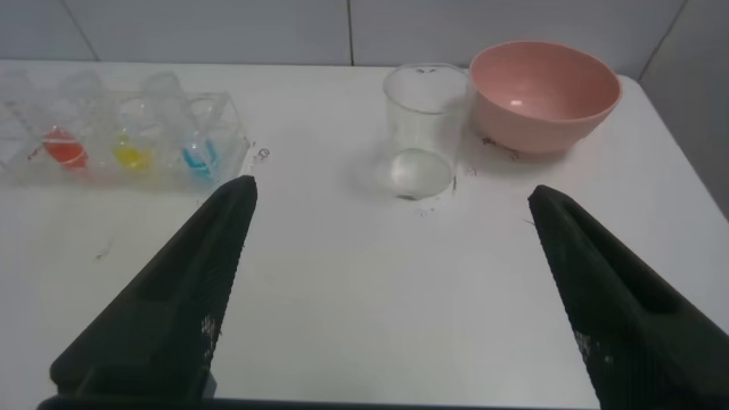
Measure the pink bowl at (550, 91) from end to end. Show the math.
Real size ≈ 13.8 cm
Edge pixels: (476, 97), (620, 97)
Size in pixels = 620 - 476 = 144 px
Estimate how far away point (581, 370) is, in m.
0.267
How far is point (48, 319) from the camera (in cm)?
30.8
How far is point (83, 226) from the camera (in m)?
0.371
